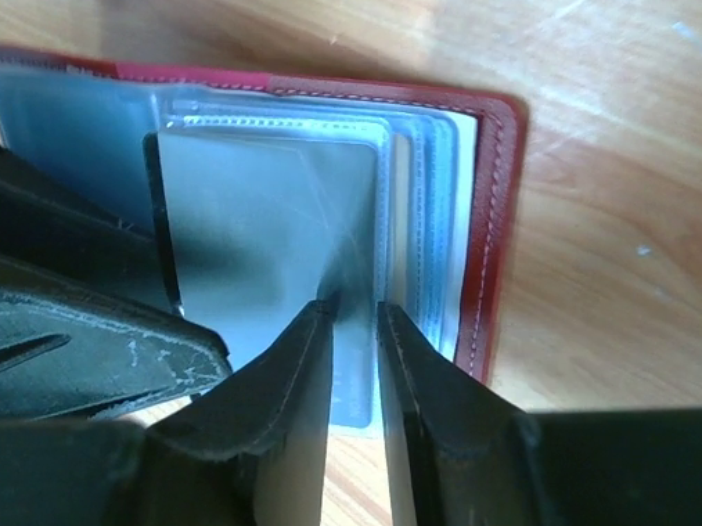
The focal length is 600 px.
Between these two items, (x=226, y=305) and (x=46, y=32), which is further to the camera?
(x=46, y=32)

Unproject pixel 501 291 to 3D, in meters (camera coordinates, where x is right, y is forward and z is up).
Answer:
(0.035, 0.138, -0.007)

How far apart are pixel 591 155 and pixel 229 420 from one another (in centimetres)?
8.2

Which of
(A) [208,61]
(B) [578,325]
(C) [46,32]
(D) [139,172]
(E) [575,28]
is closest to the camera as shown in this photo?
(E) [575,28]

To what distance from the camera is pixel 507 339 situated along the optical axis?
0.467 ft

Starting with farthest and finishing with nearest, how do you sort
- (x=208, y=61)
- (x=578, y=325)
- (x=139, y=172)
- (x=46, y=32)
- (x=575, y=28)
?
(x=46, y=32) → (x=208, y=61) → (x=139, y=172) → (x=578, y=325) → (x=575, y=28)

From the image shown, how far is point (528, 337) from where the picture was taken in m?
0.138

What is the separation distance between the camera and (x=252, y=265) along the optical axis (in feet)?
0.472

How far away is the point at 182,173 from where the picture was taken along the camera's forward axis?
136 millimetres

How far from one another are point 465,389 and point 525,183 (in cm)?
5.3

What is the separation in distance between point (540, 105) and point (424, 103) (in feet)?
0.084

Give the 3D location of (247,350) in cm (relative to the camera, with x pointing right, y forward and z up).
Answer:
(-2.7, 15.5, -2.3)

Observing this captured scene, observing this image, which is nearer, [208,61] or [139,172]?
[139,172]

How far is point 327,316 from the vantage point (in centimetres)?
13.6

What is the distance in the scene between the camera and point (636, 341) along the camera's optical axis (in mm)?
122

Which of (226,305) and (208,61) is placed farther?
(208,61)

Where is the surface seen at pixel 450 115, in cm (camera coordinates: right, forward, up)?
(2.1, 12.4, 3.1)

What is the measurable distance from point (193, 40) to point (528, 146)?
0.106 meters

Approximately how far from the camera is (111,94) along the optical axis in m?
0.143

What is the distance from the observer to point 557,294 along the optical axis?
0.129 metres

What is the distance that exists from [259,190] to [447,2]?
0.057 metres

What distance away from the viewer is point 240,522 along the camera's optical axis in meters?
0.055

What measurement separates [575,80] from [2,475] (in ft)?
0.355
